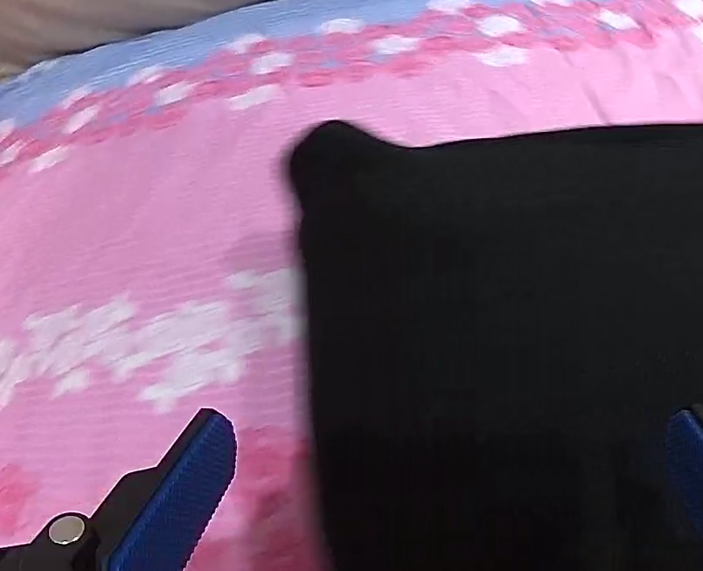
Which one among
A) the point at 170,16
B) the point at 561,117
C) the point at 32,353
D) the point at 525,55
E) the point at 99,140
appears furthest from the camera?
the point at 170,16

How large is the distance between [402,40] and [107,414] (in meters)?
0.341

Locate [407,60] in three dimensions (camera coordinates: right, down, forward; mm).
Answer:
(37, -167, 378)

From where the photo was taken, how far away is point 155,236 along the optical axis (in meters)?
0.302

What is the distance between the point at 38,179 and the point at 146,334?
0.234 m

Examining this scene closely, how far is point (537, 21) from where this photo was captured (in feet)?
1.278

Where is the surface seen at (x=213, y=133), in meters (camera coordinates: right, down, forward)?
(-0.099, -0.104, 0.363)

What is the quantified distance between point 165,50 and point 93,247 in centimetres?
27.6

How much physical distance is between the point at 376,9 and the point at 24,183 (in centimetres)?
34.6

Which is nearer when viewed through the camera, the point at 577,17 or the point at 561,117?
the point at 561,117

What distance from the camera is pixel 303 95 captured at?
370 millimetres

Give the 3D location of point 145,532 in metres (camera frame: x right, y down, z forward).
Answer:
(-0.036, 0.041, 0.080)

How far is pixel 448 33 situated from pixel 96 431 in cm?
37.1

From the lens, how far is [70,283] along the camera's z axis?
0.964 feet

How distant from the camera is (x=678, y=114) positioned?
0.282 meters

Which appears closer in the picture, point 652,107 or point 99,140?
point 652,107

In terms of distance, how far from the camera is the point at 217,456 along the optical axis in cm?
11.4

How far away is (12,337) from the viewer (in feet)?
0.906

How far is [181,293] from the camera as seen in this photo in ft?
0.878

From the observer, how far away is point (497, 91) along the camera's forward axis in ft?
1.084

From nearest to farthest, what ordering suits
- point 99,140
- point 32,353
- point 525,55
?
point 32,353, point 525,55, point 99,140

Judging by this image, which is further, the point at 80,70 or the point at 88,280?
the point at 80,70

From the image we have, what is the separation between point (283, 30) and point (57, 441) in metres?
0.389
